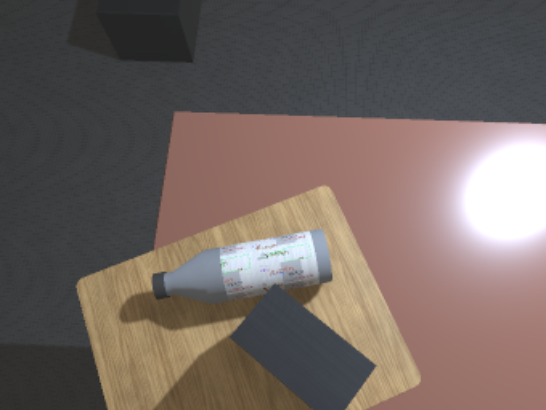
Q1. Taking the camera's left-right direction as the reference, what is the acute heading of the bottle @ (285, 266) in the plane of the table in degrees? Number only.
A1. 10

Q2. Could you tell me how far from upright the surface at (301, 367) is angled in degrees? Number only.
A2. 90

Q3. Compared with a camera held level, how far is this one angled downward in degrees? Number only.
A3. 68

